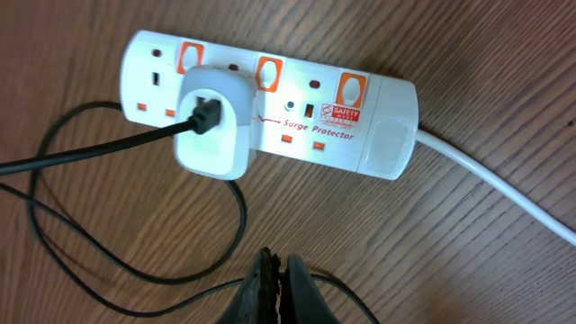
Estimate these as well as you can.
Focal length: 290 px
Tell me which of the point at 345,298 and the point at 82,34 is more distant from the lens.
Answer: the point at 345,298
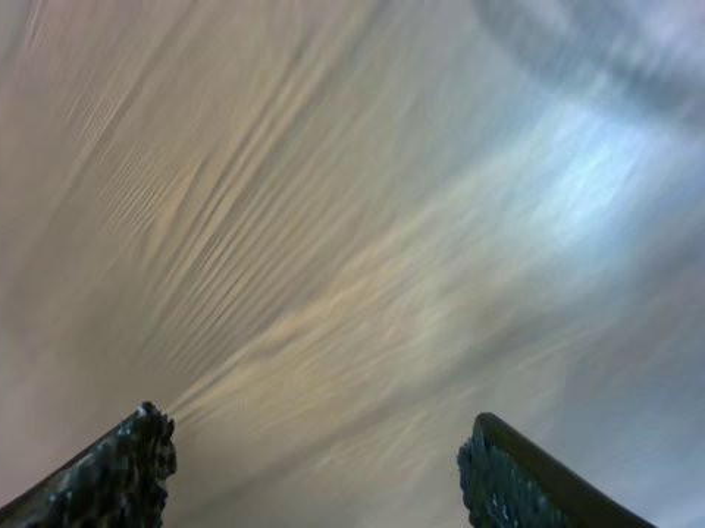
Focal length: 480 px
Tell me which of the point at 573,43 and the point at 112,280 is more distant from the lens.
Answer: the point at 112,280
